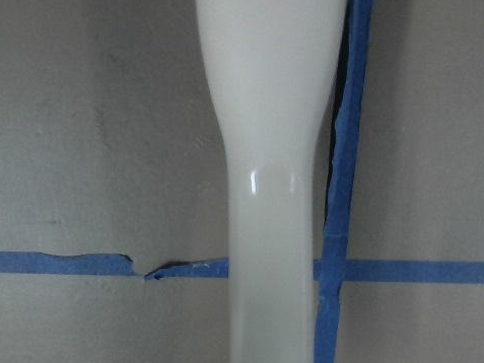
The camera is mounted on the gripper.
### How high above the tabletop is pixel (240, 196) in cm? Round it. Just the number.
6

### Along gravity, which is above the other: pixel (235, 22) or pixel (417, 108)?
pixel (235, 22)

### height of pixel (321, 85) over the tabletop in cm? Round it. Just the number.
5

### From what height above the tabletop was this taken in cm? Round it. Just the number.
18

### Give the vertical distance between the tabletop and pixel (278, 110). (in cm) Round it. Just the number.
6

